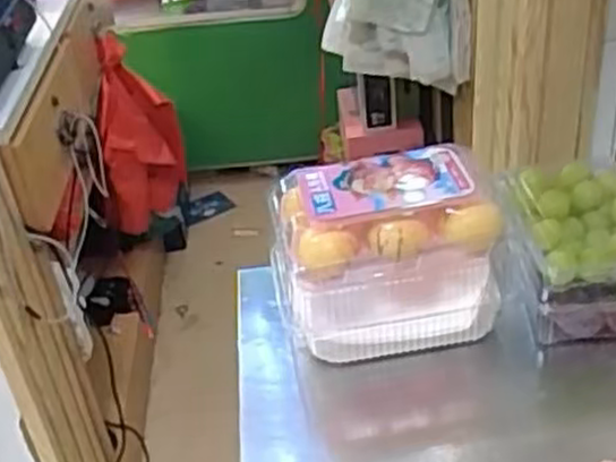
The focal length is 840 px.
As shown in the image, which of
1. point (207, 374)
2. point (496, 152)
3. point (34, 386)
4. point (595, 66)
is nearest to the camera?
point (595, 66)

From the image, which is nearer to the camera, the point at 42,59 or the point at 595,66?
the point at 595,66

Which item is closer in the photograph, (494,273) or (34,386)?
(494,273)

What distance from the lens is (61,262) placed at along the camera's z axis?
129.7cm

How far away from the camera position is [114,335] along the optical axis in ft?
6.042

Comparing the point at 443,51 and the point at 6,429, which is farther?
the point at 443,51

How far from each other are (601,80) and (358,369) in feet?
1.418

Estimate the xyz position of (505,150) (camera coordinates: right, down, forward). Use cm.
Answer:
(24.3, -9.9, 102.7)

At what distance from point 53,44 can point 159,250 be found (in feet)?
2.721

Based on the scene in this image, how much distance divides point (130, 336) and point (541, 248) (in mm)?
1270

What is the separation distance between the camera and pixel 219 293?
6.970 feet

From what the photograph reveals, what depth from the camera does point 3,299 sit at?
1.121 m

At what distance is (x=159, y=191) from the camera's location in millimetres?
1964

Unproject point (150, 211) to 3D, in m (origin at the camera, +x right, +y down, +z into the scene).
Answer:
(-0.374, -0.046, 2.017)

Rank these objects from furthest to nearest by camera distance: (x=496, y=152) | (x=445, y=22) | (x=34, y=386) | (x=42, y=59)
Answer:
(x=445, y=22), (x=42, y=59), (x=34, y=386), (x=496, y=152)

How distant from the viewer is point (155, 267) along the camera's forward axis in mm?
2126

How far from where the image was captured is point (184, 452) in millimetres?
1781

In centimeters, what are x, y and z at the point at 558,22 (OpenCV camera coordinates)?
(27.3, -22.7, 91.3)

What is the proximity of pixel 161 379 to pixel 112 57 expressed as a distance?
739 millimetres

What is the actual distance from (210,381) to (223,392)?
0.059 metres

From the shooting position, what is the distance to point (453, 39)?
1.672 m

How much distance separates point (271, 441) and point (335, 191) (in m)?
0.226

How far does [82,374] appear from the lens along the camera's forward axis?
1392 millimetres
